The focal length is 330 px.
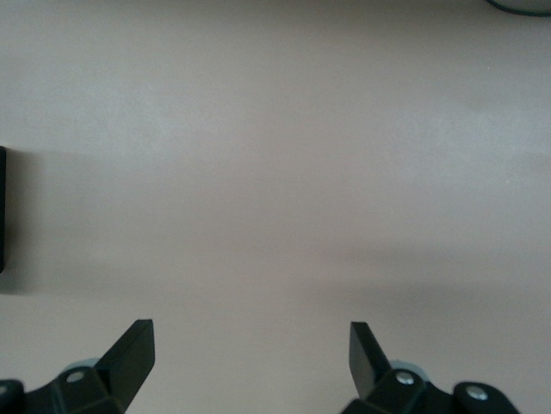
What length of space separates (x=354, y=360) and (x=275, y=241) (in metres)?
0.444

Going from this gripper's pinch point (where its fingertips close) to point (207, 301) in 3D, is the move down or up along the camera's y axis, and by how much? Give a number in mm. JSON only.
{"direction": "down", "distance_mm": 105}

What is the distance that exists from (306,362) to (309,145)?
38.9cm

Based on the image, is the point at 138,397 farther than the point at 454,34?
Yes

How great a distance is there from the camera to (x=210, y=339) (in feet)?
1.964

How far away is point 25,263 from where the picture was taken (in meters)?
0.582

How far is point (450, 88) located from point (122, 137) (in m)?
0.557

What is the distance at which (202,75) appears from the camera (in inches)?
21.63

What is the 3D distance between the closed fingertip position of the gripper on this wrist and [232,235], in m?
0.421

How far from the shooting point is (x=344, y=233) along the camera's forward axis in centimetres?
57.9

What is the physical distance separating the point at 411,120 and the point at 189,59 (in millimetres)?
384

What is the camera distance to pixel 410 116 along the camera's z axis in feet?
1.830

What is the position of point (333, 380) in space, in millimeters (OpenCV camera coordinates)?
(103, 316, 608)

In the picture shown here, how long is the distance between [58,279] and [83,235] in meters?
0.093

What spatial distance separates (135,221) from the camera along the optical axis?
575 millimetres

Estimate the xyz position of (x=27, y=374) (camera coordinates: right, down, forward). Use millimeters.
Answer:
(-457, 304, 604)

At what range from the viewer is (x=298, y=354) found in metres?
0.602

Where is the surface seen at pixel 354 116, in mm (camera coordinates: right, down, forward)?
(128, -155, 558)

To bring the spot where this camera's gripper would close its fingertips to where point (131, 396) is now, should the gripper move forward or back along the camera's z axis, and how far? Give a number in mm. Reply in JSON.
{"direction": "back", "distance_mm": 38}

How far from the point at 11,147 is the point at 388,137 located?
0.640 meters

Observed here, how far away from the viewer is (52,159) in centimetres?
56.3

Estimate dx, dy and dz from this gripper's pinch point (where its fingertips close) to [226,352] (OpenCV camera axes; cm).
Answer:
(-8.1, 20.1, 43.8)

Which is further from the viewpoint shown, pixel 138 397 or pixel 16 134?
pixel 138 397

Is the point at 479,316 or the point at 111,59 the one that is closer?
the point at 111,59

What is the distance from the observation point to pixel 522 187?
1.876 feet
